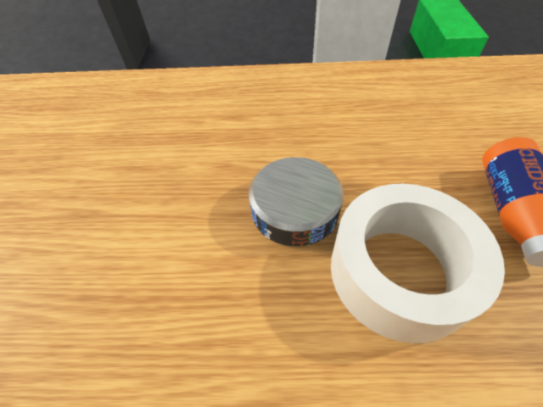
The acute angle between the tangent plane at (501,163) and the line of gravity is 30°.
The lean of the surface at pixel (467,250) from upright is 1°.
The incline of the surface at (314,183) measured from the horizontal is 0°.
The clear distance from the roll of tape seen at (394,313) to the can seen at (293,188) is 0.8 cm.
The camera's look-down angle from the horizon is 54°.
